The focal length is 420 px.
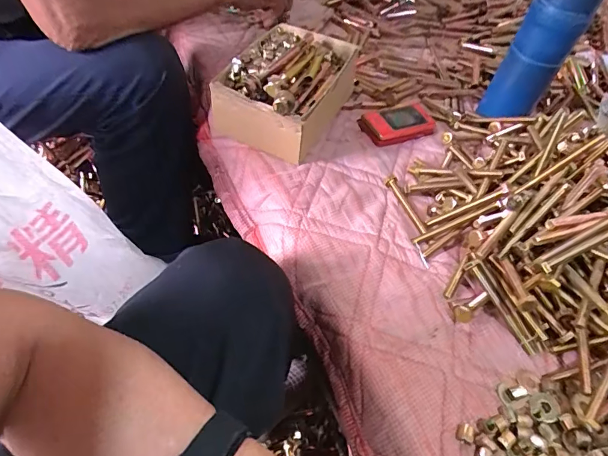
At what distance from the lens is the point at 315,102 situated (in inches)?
19.77

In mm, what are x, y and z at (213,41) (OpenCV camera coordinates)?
(-146, -303, 682)

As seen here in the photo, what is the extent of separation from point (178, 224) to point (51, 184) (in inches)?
10.43

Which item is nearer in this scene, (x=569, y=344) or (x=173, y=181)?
(x=569, y=344)

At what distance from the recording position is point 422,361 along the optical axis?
38.9cm

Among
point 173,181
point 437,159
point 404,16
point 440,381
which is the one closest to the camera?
point 440,381

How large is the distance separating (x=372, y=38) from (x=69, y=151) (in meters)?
0.652

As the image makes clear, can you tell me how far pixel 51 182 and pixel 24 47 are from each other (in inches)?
7.78

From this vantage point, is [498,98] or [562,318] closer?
[562,318]

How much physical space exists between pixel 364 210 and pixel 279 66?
0.684 ft

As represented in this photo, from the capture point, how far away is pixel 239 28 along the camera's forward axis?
0.740 m

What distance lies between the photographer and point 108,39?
537 millimetres

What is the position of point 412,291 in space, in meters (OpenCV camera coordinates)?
(0.111, 0.065, 0.430)

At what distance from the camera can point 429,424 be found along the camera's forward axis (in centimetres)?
35.2

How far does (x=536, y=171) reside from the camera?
0.474 metres

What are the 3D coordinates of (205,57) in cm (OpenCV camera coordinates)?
(-15.2, -26.4, 65.1)

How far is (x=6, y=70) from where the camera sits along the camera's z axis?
0.561m

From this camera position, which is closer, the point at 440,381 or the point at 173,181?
the point at 440,381

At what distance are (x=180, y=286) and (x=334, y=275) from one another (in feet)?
0.534

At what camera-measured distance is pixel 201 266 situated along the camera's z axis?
350 millimetres

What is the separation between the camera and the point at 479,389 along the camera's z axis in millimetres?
383

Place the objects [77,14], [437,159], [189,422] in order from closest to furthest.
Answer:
[189,422] < [77,14] < [437,159]

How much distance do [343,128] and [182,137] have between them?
0.237 metres
